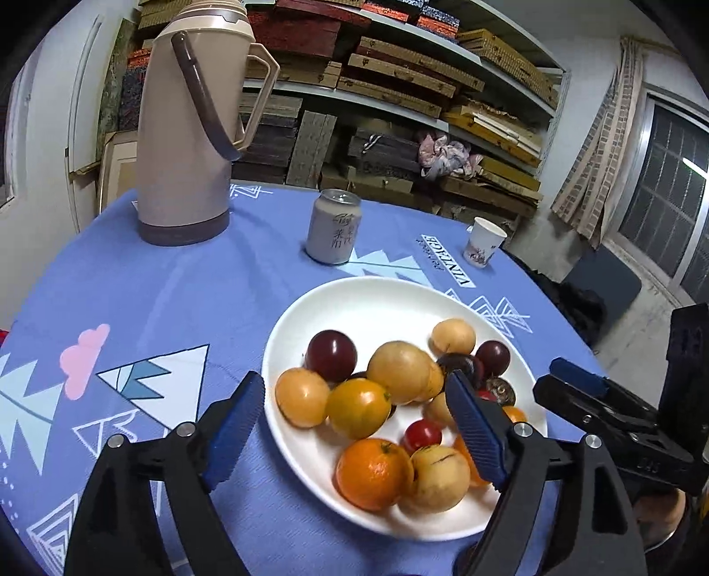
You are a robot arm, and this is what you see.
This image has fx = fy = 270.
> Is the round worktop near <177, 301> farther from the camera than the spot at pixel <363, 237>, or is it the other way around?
the spot at pixel <363, 237>
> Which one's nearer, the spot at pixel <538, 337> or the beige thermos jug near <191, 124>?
the beige thermos jug near <191, 124>
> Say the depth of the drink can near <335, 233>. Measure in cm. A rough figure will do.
33 centimetres
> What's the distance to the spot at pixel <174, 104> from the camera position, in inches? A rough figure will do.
8 inches
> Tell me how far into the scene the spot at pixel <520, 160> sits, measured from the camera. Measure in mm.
1256 millimetres
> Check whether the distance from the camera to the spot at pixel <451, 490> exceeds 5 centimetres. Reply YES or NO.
YES
